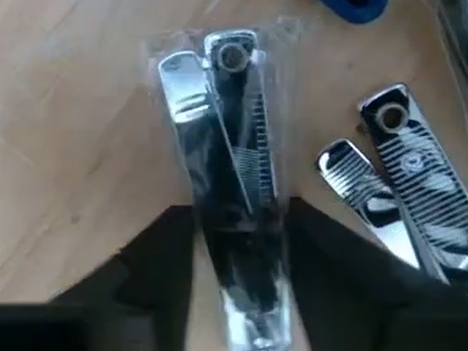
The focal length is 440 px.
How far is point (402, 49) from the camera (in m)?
0.080
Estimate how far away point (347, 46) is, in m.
0.081
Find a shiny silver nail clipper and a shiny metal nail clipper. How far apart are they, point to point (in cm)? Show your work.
Shiny silver nail clipper: pixel (211, 83), depth ~ 8.5 cm
Shiny metal nail clipper: pixel (461, 259), depth ~ 9.4 cm
Offset in the image plane ~ 6.5 cm
Depth offset = 9.4 - 8.5 = 0.9 cm
Straight-line distance = sqrt(offset in the image plane**2 + depth offset**2) = sqrt(6.5**2 + 0.9**2) = 6.6 cm
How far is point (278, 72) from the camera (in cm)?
8.4
